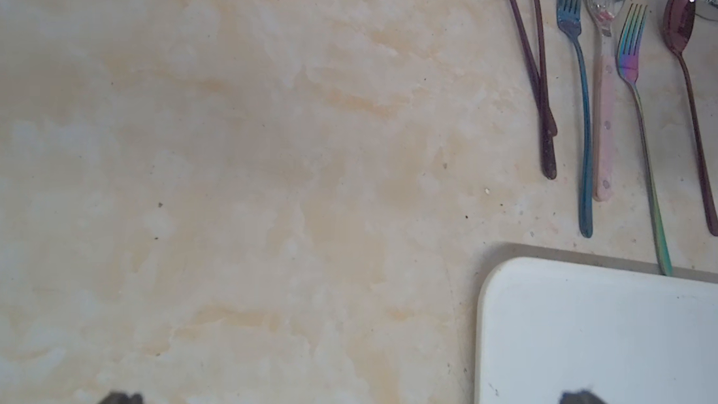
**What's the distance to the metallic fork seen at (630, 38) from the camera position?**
37.3 cm

